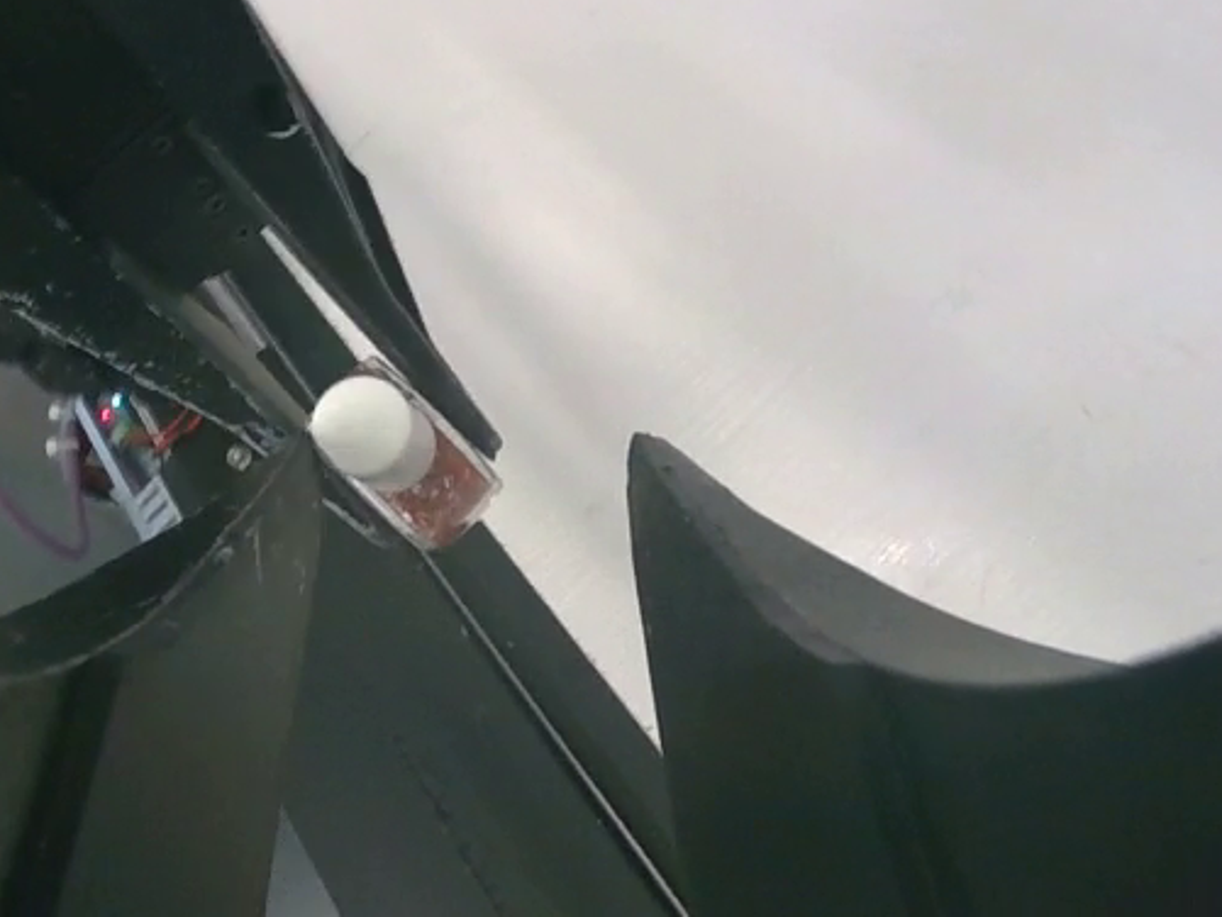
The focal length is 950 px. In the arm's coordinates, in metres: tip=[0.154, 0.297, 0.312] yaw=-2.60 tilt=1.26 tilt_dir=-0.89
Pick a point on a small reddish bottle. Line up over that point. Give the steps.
Small reddish bottle: pixel (379, 435)
Going straight down, the gripper lands at: (756, 606)
Gap right in the picture ≈ -0.022 m
Gap up in the picture ≈ 0.008 m
Picture right, in the arm's axes = (cos(yaw), sin(yaw)) = (cos(-2.60), sin(-2.60)) = (-0.857, -0.516)
Picture up, in the arm's axes = (-sin(yaw), cos(yaw)) = (0.516, -0.857)
Move = gap right × picture right + gap up × picture up = -0.022 × (-0.857, -0.516) + 0.008 × (0.516, -0.857) = (0.023, 0.004) m
Target = tip + move = (0.154, 0.297) + (0.023, 0.004) = (0.177, 0.301) m
Distance to move = √(0.023² + 0.004²) = 0.023 m
Already lined up (within 0.02 m)? 0.023 ≥ 0.02, so no
